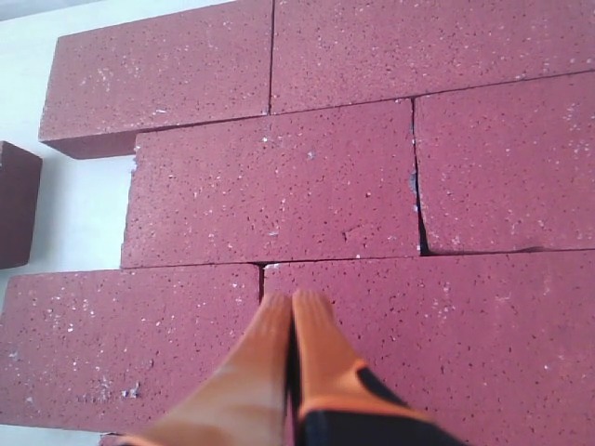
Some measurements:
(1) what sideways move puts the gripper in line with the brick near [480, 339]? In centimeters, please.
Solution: 11.4 right
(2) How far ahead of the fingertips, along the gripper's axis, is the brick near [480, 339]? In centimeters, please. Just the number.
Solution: 13.1
